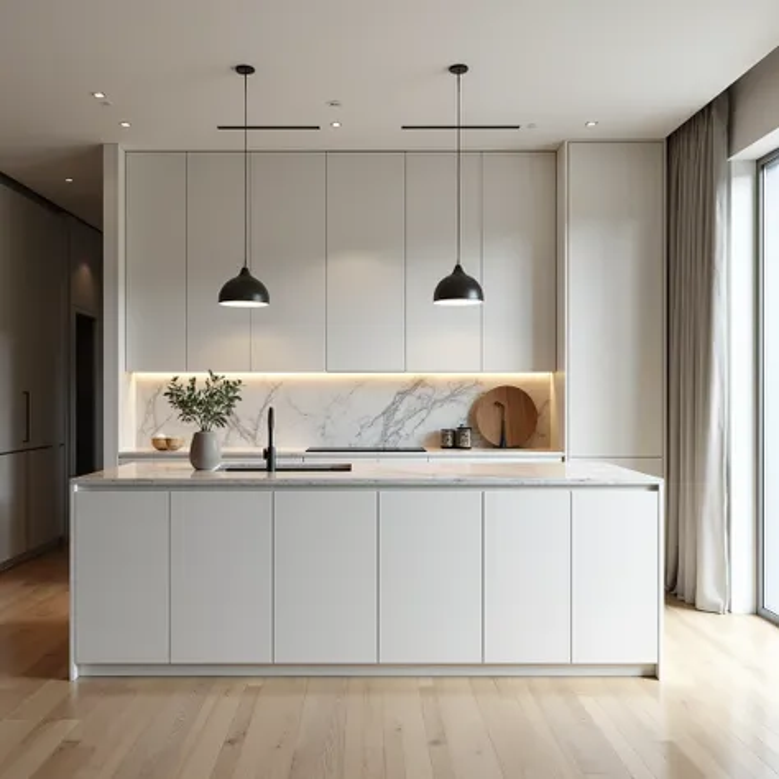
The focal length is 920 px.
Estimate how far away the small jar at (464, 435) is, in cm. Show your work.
Opposite edges: (462, 424), (462, 449)
Real span: about 16.8 cm
Span in pixels = 449 - 424 = 25 px
Depth = focal length * real span / span in pixels = 920 * 16.8 / 25 = 618.2 cm
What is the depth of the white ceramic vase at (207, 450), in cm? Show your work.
Opposite edges: (205, 430), (205, 471)
Real span: about 19.1 cm
Span in pixels = 471 - 430 = 41 px
Depth = focal length * real span / span in pixels = 920 * 19.1 / 41 = 428.6 cm
